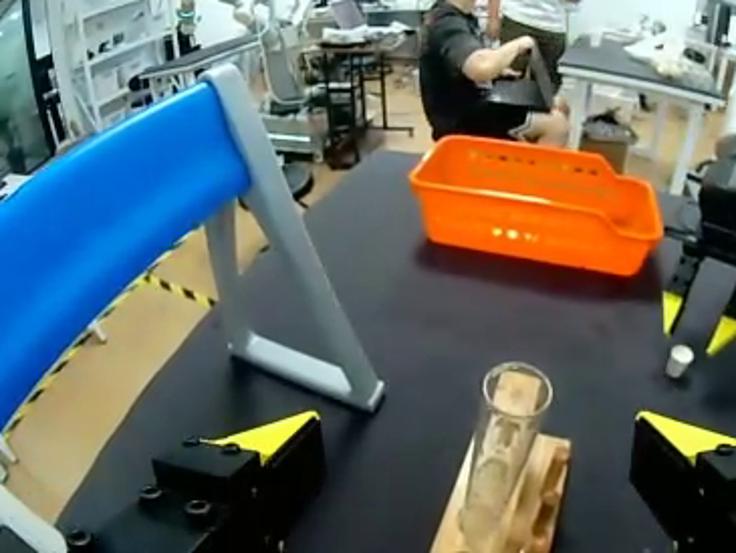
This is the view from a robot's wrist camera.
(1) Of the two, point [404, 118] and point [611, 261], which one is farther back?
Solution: Point [404, 118].
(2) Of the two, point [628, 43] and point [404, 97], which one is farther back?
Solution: Point [404, 97].
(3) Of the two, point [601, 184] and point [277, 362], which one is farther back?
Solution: Point [601, 184].
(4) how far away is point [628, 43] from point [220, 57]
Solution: Roughly 2.79 m.
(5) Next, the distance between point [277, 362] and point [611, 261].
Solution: Roughly 0.37 m.
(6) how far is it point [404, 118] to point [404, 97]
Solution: Roughly 0.59 m.
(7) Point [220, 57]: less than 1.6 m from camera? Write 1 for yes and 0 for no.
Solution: 0
